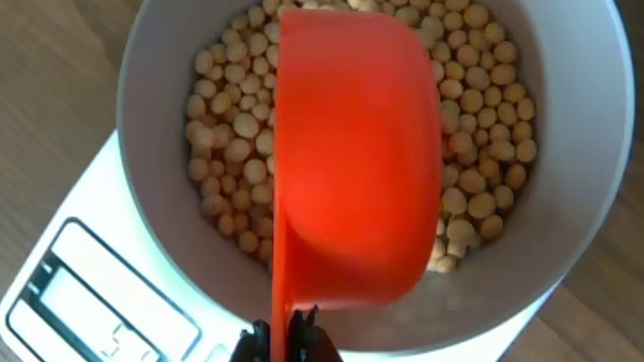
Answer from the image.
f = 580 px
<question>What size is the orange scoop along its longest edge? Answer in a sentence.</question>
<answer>It's about 5.4 centimeters long.</answer>
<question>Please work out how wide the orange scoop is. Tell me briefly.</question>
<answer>Close to 2.8 centimeters.</answer>
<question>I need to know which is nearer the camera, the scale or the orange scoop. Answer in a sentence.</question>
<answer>The orange scoop is in front.</answer>
